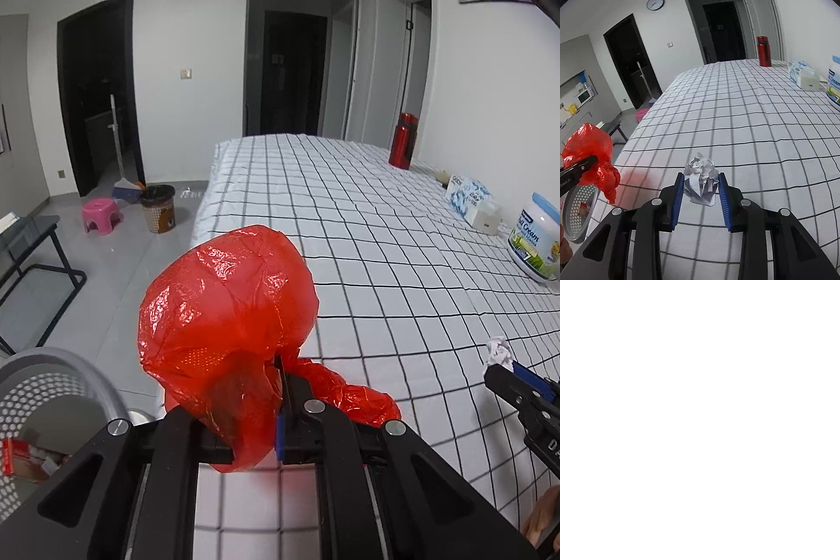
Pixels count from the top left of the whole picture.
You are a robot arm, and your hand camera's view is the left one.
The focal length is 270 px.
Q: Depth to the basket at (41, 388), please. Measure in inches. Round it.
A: 9 in
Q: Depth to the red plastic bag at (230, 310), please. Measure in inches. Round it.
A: 3 in
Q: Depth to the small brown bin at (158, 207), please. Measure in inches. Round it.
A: 60 in
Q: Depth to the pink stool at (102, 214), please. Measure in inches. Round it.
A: 60 in
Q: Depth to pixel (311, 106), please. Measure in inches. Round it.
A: 118 in
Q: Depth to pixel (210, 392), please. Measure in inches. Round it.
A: 3 in
